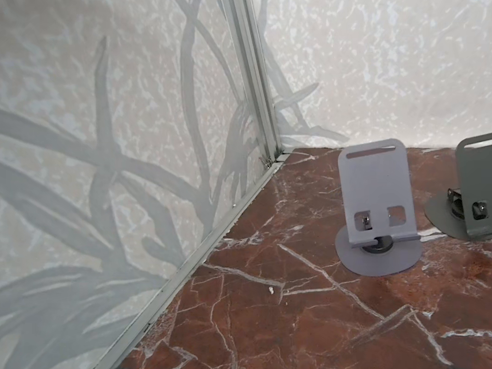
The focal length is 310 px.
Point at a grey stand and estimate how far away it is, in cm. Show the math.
Position in the image: (383, 173)
Opposite edges: (362, 144), (383, 275)
Size in pixels = sqrt((383 - 362)^2 + (275 - 144)^2) = 133 px
Physical size ≈ 11.6 cm
Distance from the camera = focal length * physical size / size in pixels = 310 * 11.6 / 133 = 27.0 cm
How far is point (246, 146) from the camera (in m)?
0.553
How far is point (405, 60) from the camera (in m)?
0.445
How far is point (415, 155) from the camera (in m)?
0.444
